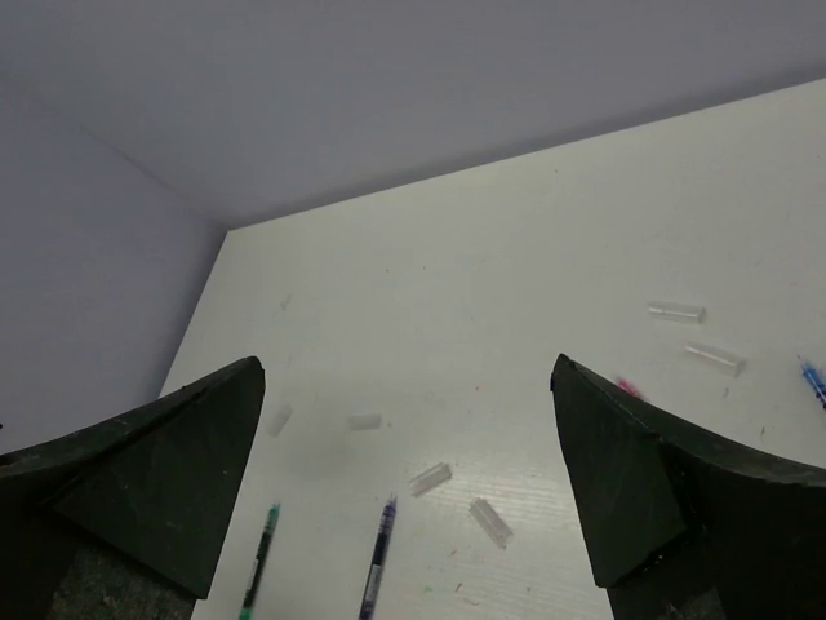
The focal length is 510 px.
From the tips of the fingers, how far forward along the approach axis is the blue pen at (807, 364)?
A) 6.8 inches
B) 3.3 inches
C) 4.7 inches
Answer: C) 4.7 inches
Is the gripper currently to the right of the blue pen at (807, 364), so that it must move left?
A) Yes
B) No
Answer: B) No
